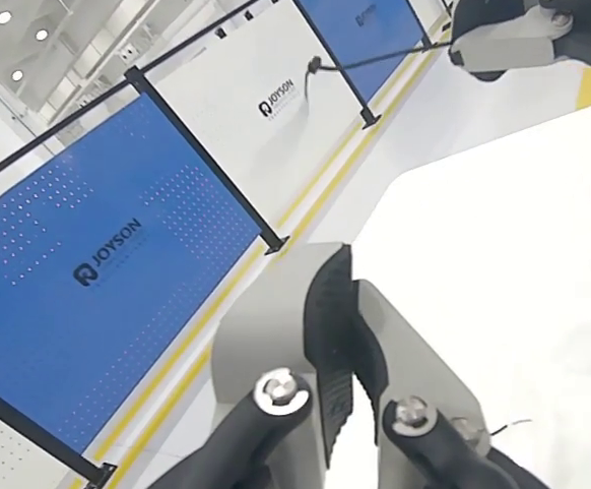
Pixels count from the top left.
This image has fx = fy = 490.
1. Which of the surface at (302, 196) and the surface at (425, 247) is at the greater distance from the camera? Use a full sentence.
Comparing the surface at (425, 247) and the surface at (302, 196), the more distant object is the surface at (302, 196).
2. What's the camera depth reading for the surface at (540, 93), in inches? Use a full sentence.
The surface at (540, 93) lies at roughly 90 inches from the camera.
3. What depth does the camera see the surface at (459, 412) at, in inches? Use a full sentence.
The surface at (459, 412) lies at roughly 3 inches from the camera.
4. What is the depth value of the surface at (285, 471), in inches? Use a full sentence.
Seen from the camera, the surface at (285, 471) lies at a depth of 3 inches.
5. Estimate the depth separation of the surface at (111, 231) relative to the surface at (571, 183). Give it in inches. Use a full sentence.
Measured from the camera, the surface at (111, 231) sits behind the surface at (571, 183) by 60 inches.
